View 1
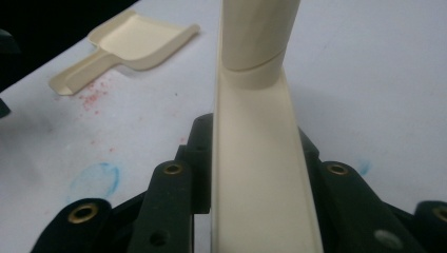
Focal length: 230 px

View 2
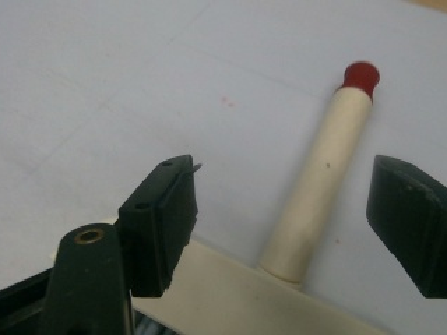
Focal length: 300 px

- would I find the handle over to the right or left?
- right
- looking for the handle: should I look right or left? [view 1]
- left
